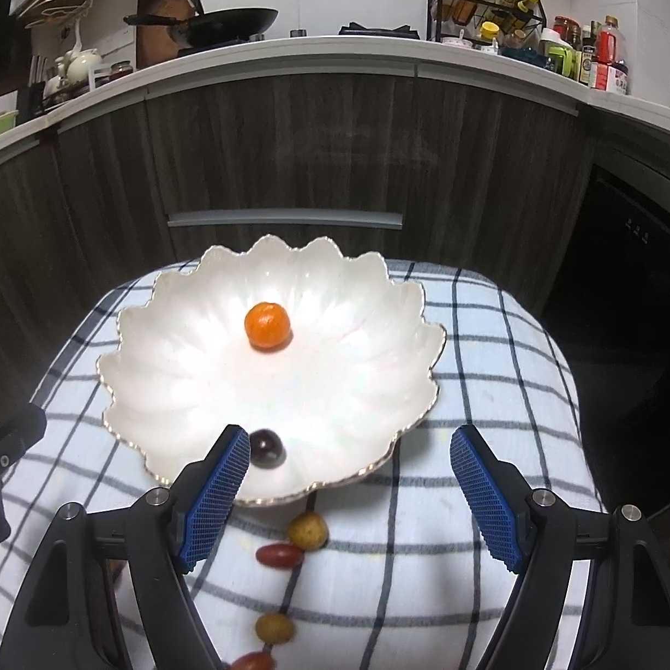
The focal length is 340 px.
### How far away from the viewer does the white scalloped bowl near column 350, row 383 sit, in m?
0.297 metres, roughly.

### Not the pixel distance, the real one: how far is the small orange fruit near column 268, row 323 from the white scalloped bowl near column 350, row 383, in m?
Around 0.092 metres, point to point.

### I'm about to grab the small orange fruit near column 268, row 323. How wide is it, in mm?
Roughly 43 millimetres.

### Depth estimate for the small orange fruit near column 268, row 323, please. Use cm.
30.4 centimetres.

